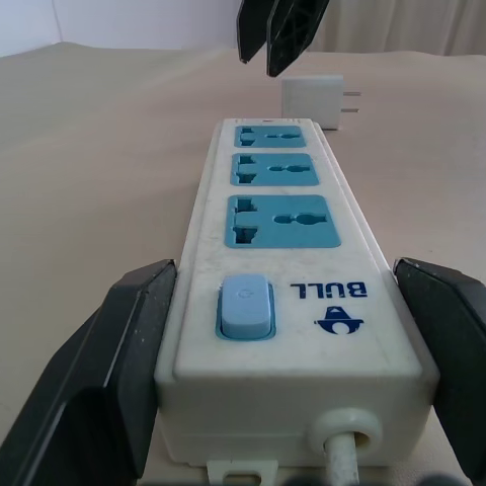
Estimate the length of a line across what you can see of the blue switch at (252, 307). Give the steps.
Physical size ≈ 1.1 cm
Edges: (220, 307), (272, 307)
Apparent size = 272 − 220 = 52 px
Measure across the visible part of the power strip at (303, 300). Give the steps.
Physical size ≈ 5.4 cm
Edges: (171, 303), (402, 299)
Apparent size = √((402 − 171)² + (303 − 299)²) = 231 px
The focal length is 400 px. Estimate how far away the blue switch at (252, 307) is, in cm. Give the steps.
Depth = focal length × physical size ÷ apparent size = 400 × 1.1 ÷ 52 = 8.5 cm
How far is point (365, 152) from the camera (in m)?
0.254
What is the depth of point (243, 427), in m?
0.083
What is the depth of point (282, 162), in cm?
17.2
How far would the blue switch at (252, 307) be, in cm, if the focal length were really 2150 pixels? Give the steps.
Depth = focal length × physical size ÷ apparent size = 2150 × 1.1 ÷ 52 = 45.5 cm
